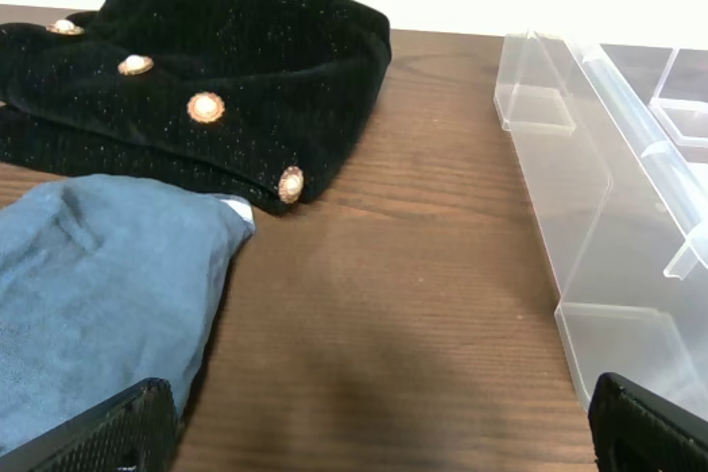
### Work out how the tool tip must move in its own frame to touch the black fabric @ (290, 55). Answer in cm. No need to be exact.
left: 7; up: 5; forward: 33

### How much more must the gripper move forward for its fingers to be level with the container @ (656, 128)? Answer in cm. No need to be exact. Number only.
10

### I need to point straight at the container. How much left/right, how much up/down? Answer in cm. No need to be exact.
right: 11; up: 4

